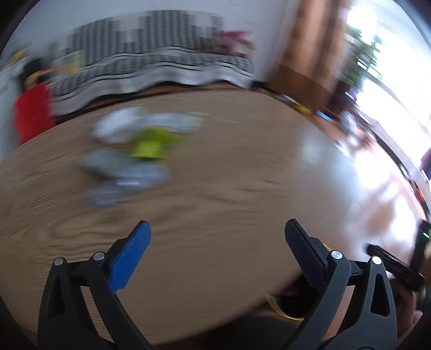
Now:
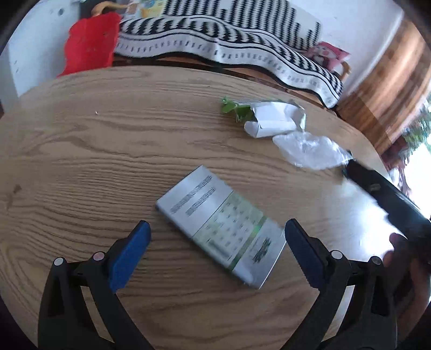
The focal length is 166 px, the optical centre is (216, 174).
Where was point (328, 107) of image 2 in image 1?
[245, 87]
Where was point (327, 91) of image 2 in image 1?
[236, 74]
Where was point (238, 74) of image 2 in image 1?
[150, 95]
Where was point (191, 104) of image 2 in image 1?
[85, 141]
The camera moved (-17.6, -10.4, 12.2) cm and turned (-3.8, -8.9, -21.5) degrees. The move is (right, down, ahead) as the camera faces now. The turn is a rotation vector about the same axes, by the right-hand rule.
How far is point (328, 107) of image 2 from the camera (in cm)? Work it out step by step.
Match in image 1: (245, 87)
Lens distortion: too large to triangulate
Depth ~ 91.1 cm
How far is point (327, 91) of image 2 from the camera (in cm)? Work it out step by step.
Match in image 1: (236, 74)
Lens distortion: too large to triangulate
Depth ~ 80.7 cm
